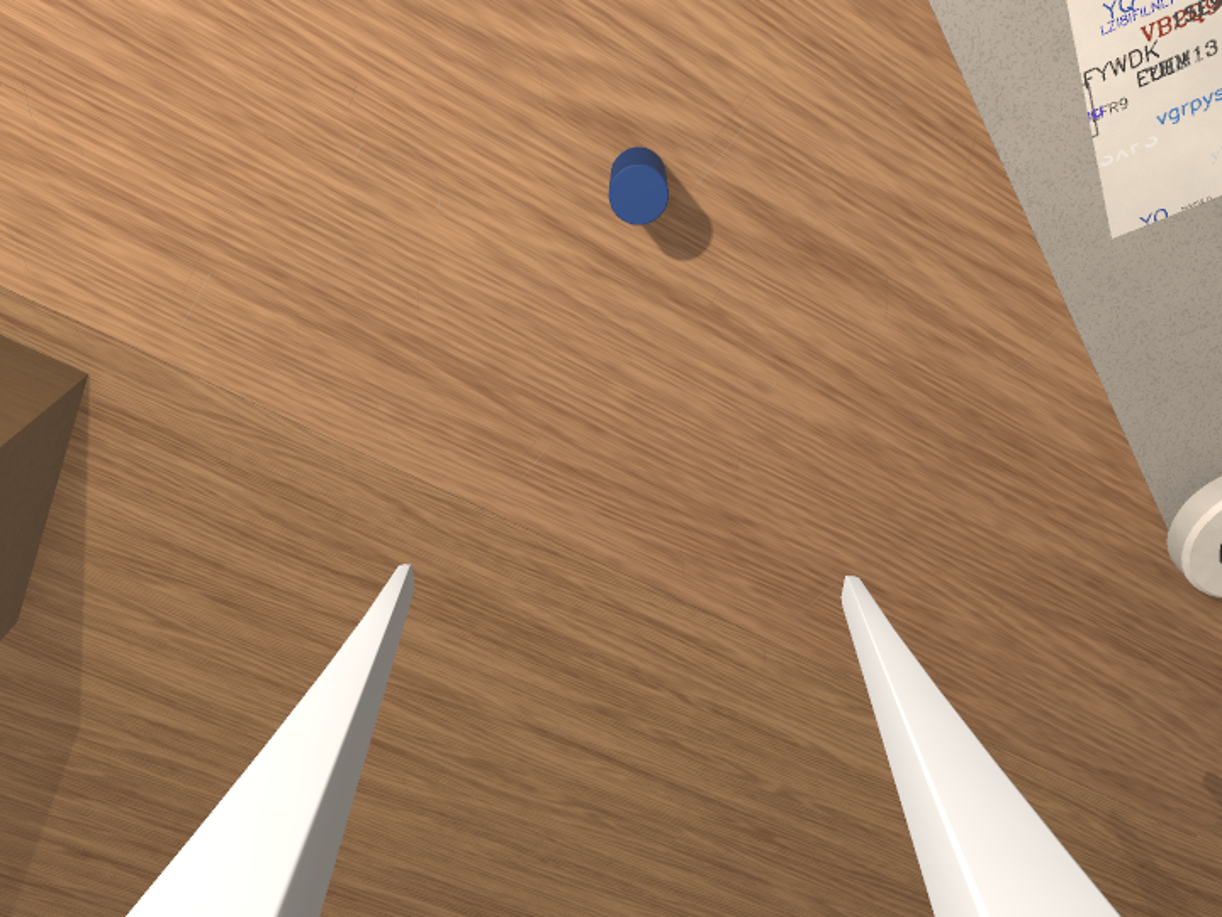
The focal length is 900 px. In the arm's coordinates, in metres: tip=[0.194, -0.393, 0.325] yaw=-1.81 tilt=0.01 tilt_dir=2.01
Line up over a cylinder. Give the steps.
Cylinder: pixel (639, 185)
Going straight down, the gripper lands at: (630, 204)
Gap right in the image ≈ 0.004 m
Gap up in the image ≈ 0.009 m
Image right, in the arm's axes = (cos(yaw), sin(yaw)) = (cos(-1.81), sin(-1.81)) = (-0.237, -0.972)
Image up, in the arm's axes = (-sin(yaw), cos(yaw)) = (0.972, -0.237)
Move = gap right × image right + gap up × image up = 0.004 × (-0.237, -0.972) + 0.009 × (0.972, -0.237) = (0.008, -0.006) m
Goal = tip + move = (0.194, -0.393) + (0.008, -0.006) = (0.202, -0.399) m
Distance to move = √(0.008² + (-0.006)²) = 0.010 m
Lined up before moving (within 0.02 m)? 0.010 < 0.02, so yes
